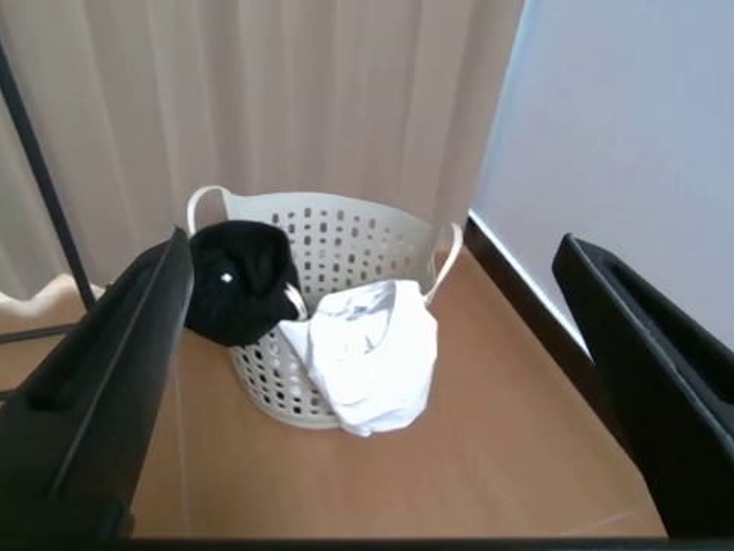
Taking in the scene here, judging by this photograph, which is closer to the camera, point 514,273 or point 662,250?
point 662,250

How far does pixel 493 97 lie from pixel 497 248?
37.6 cm

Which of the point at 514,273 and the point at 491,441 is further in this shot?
the point at 514,273

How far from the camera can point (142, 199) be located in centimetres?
112.3

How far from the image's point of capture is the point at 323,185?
124.0cm

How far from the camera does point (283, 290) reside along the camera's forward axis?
72.0cm

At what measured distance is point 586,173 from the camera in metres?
1.005

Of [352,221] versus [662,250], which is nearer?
[662,250]

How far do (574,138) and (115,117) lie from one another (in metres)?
0.939

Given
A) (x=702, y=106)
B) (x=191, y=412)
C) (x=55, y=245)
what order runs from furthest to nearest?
(x=55, y=245) > (x=191, y=412) > (x=702, y=106)

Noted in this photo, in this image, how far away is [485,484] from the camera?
0.921 meters

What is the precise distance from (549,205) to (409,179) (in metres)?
0.360

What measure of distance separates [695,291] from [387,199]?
72.9cm

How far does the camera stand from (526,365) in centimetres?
115.3

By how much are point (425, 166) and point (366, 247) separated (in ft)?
1.162

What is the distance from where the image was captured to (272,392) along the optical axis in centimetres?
88.6

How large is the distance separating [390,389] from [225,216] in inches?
18.24

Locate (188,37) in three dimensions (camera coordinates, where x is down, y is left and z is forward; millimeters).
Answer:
(-455, 340, 928)

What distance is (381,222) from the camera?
3.340 feet

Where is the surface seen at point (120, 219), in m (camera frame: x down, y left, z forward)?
(-0.131, 0.579, 1.133)

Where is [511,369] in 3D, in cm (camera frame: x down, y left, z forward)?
(21.2, -32.4, 113.7)

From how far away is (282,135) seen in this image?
1.109m

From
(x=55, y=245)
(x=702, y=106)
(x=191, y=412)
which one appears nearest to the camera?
(x=702, y=106)
